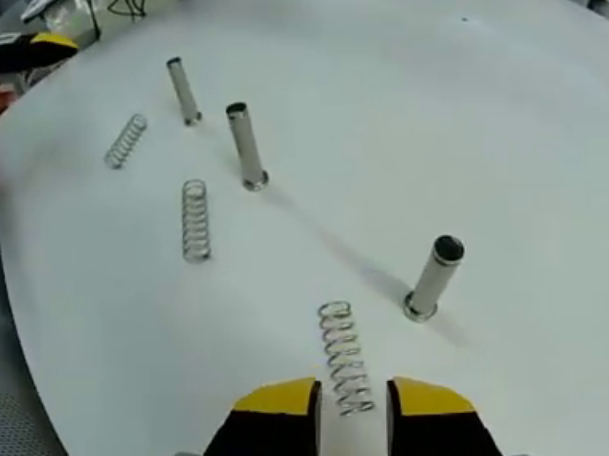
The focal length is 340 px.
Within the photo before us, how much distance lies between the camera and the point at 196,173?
0.738 ft

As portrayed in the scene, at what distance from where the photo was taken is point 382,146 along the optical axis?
0.224m

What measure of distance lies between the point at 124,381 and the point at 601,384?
0.254m

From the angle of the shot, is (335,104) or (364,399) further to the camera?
(335,104)

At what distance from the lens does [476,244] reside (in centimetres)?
17.3

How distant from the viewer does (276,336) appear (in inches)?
6.14

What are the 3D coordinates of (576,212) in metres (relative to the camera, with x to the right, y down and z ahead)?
(0.184, -0.012, 0.177)

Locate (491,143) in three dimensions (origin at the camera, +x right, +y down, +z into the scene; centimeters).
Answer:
(13.8, -6.5, 22.0)

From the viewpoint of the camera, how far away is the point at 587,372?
12.0 centimetres

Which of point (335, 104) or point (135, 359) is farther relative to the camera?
point (335, 104)

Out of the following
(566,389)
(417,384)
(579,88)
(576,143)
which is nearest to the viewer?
(417,384)

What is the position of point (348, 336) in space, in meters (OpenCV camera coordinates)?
(0.020, 0.051, 0.152)

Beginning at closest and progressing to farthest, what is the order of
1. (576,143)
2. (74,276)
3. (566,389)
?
(566,389) < (74,276) < (576,143)

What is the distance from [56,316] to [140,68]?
1.029ft

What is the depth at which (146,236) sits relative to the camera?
0.652 feet

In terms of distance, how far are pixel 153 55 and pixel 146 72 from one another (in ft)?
0.173

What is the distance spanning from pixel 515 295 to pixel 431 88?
0.636 ft

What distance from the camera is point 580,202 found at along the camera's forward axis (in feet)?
0.595

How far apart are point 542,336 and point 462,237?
0.239ft

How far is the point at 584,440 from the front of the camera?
9.9 centimetres

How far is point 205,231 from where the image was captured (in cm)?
19.5

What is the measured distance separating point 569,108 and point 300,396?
0.351 m
